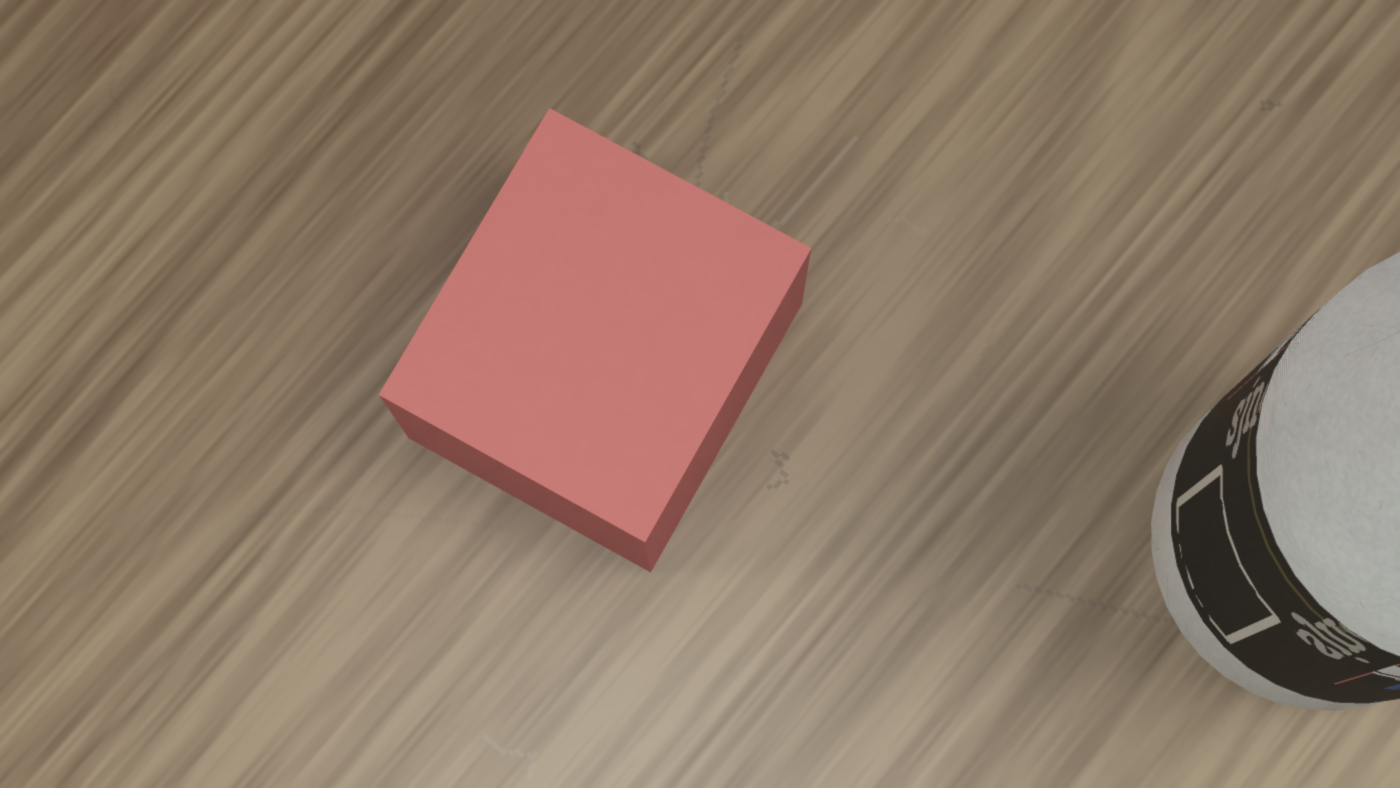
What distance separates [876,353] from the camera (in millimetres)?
338

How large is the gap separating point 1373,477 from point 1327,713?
0.091 m

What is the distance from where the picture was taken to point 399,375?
306 millimetres

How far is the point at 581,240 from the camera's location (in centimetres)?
30.9

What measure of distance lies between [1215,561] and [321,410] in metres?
0.127

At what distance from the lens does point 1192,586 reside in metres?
0.312

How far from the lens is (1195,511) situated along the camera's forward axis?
11.89 inches

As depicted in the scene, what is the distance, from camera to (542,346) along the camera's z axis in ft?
1.005

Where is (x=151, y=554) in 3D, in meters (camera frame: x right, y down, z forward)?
(-0.078, 0.023, 0.333)

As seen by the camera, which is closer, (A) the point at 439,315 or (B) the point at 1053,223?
(A) the point at 439,315

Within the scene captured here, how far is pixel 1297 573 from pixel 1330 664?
0.083 ft

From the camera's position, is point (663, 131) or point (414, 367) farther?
point (663, 131)

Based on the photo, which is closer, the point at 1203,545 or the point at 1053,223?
the point at 1203,545

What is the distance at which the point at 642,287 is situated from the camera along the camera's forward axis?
308 millimetres

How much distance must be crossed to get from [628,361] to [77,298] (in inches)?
3.48

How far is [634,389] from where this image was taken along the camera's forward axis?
305mm

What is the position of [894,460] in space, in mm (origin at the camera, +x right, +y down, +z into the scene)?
(28, 9, 335)
